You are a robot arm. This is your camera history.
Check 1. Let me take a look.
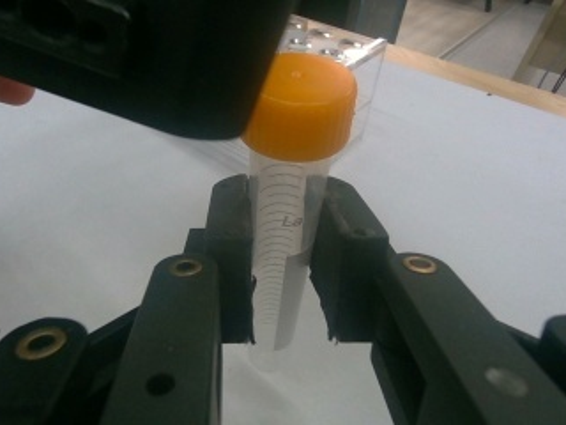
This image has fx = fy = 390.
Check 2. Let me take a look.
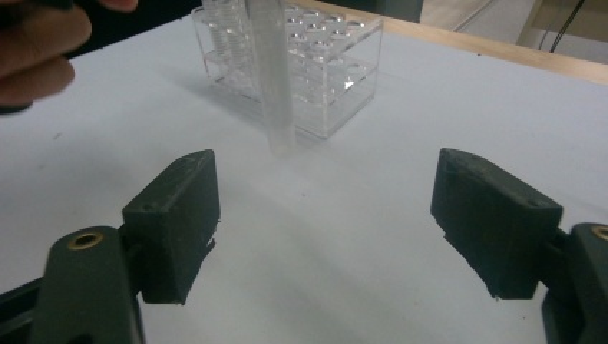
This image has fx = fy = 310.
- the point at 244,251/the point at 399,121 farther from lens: The point at 399,121
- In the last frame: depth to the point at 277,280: 17.8 centimetres
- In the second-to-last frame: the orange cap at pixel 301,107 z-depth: 6.3 centimetres
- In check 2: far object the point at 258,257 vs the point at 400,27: The point at 400,27
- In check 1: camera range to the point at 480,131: 31.9 centimetres
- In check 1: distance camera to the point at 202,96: 5.2 centimetres
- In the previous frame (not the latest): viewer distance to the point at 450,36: 245.2 centimetres
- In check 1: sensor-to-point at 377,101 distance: 34.3 centimetres
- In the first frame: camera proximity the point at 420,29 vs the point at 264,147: The point at 264,147
